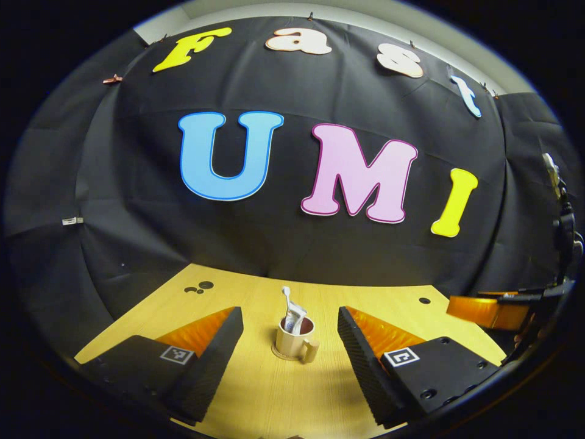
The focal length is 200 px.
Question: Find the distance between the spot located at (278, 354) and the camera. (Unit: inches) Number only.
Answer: 13

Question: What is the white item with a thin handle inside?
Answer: a mug

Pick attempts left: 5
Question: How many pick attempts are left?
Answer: 5 attempts

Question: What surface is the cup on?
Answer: The cup is on a light wooden table.

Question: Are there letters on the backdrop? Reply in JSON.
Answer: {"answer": "yes"}

